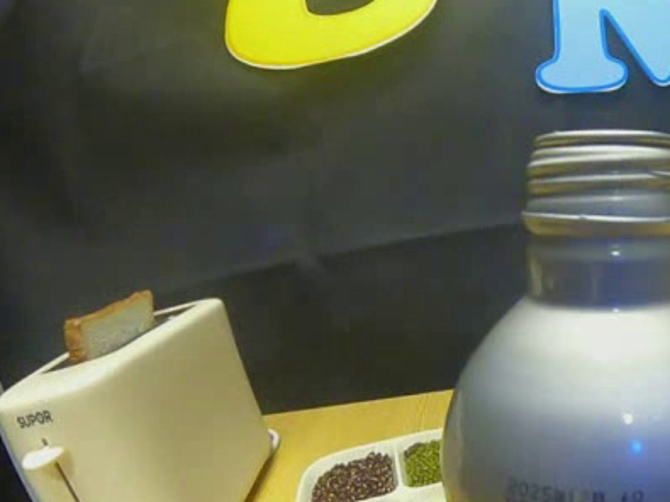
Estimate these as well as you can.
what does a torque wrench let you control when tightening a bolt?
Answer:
The tightening torque
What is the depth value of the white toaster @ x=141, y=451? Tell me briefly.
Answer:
Roughly 28.6cm.
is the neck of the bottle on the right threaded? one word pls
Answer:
Yes
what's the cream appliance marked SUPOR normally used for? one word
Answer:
Toasting
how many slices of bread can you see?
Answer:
There is one slice of bread visible.
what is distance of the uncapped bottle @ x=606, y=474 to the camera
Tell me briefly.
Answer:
Somewhere near 6.5cm.
